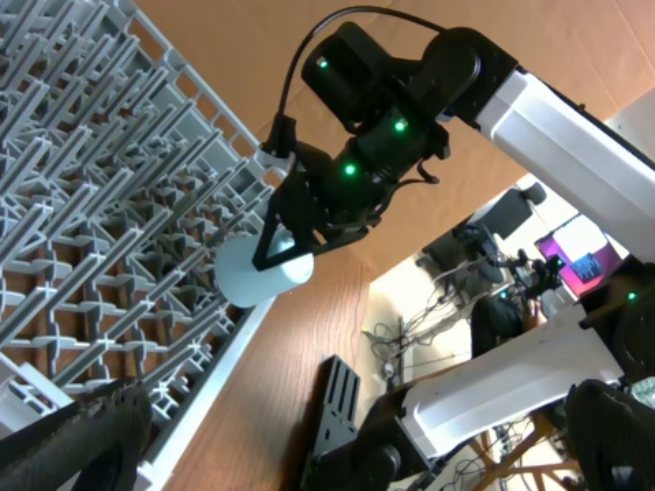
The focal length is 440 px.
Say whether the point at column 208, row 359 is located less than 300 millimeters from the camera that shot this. nope
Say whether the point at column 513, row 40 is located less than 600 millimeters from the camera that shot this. nope
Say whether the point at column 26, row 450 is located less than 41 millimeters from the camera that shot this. nope
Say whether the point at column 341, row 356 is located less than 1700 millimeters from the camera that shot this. yep
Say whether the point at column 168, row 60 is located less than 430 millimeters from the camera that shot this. nope
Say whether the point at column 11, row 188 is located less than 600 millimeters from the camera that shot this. yep
